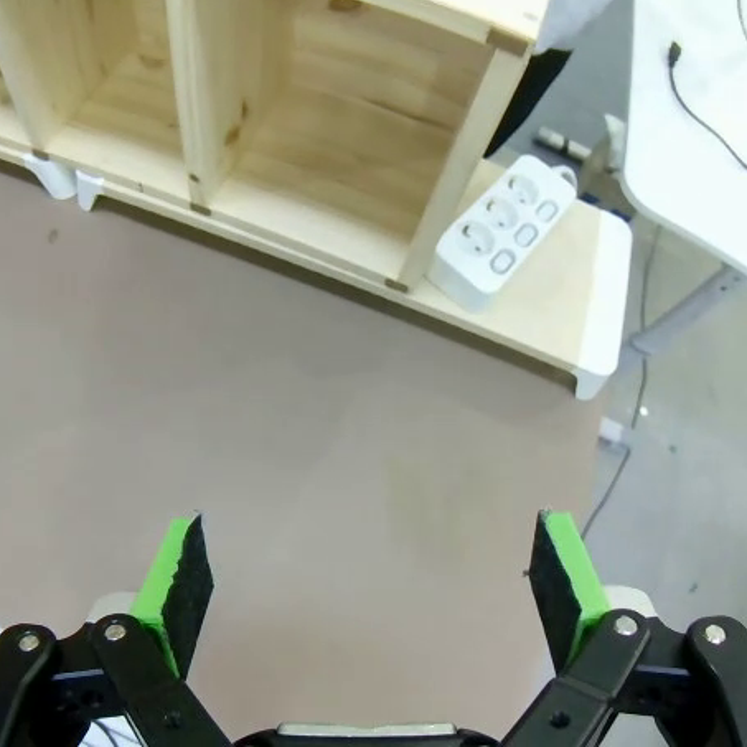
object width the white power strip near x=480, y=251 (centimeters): 7.0
